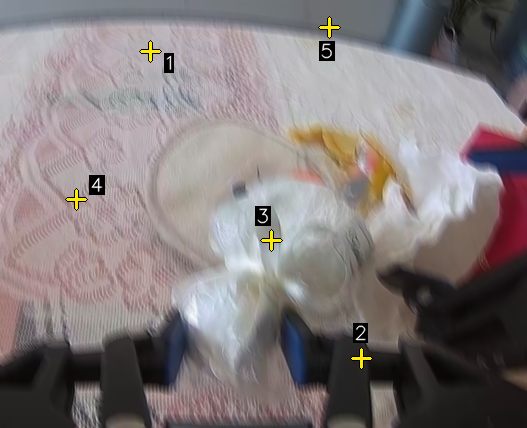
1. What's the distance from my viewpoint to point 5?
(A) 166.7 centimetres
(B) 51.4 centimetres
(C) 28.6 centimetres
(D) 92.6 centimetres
A
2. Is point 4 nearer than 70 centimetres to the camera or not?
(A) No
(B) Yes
B
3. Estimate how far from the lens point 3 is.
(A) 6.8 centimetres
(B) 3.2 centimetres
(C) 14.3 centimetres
C
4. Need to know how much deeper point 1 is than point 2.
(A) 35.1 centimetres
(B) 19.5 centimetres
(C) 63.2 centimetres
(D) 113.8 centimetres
A
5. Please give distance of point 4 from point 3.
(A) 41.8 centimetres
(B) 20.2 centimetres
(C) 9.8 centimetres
B
